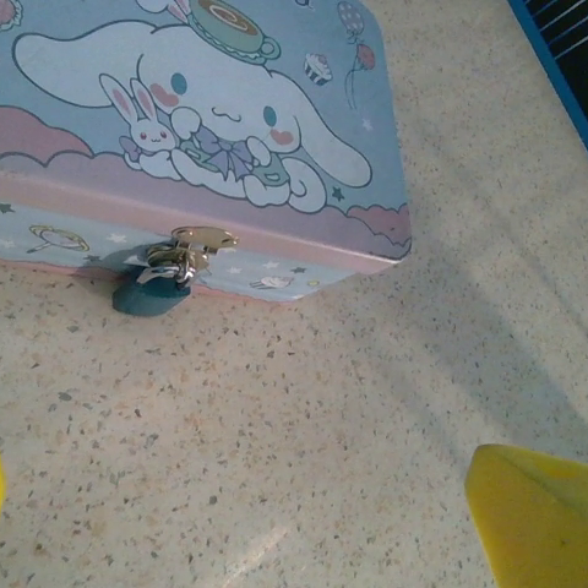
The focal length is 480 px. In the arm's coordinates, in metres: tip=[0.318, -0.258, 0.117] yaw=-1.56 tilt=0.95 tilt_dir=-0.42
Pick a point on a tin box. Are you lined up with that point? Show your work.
Tin box: pixel (81, 136)
Where the gripper would land, going straight down: (93, 469)
Gap right in the image ≈ -0.033 m
Gap up in the image ≈ 0.084 m
Image right, in the arm's axes = (cos(yaw), sin(yaw)) = (cos(-1.56), sin(-1.56)) = (0.011, -1.000)
Image up, in the arm's axes = (-sin(yaw), cos(yaw)) = (1.000, 0.011)
Move = gap right × image right + gap up × image up = -0.033 × (0.011, -1.000) + 0.084 × (1.000, 0.011) = (0.084, 0.034) m
Goal = tip + move = (0.318, -0.258) + (0.084, 0.034) = (0.402, -0.224) m
Length of the move = √(0.084² + 0.034²) = 0.091 m
Lined up (within 0.02 m)? 0.091 ≥ 0.02, so no
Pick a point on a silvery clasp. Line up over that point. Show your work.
Silvery clasp: pixel (199, 239)
Where the gripper would land, going straight down: (93, 469)
Gap right in the image ≈ 0.010 m
Gap up in the image ≈ 0.070 m
Image right, in the arm's axes = (cos(yaw), sin(yaw)) = (cos(-1.56), sin(-1.56)) = (0.011, -1.000)
Image up, in the arm's axes = (-sin(yaw), cos(yaw)) = (1.000, 0.011)
Move = gap right × image right + gap up × image up = 0.010 × (0.011, -1.000) + 0.070 × (1.000, 0.011) = (0.070, -0.009) m
Goal = tip + move = (0.318, -0.258) + (0.070, -0.009) = (0.388, -0.267) m
Length of the move = √(0.070² + (-0.009)²) = 0.071 m
Lined up before the move (within 0.02 m)? 0.071 ≥ 0.02, so no
